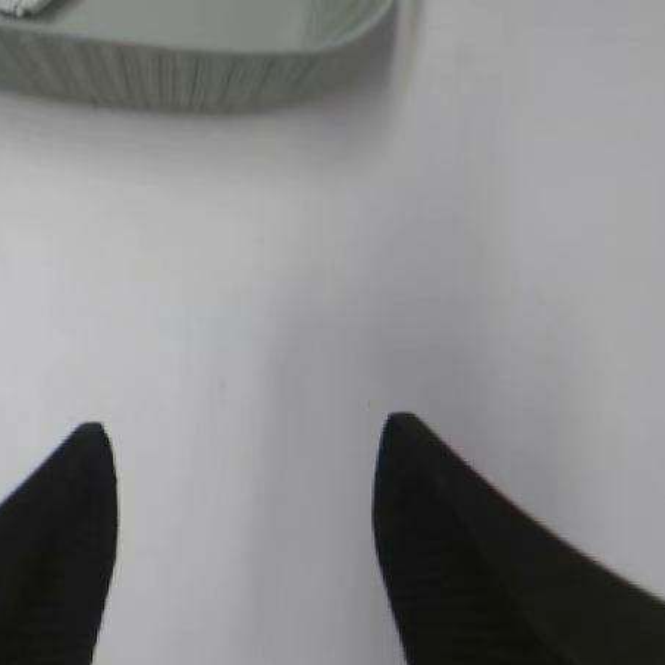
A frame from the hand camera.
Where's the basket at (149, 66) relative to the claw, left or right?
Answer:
For the basket at (149, 66), it's left.
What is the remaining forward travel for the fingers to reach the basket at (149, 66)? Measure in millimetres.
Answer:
132 mm along the approach axis.
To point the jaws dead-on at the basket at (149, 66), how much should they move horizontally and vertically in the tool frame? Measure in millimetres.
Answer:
It's 27 mm left and 54 mm up in the gripper's frame.
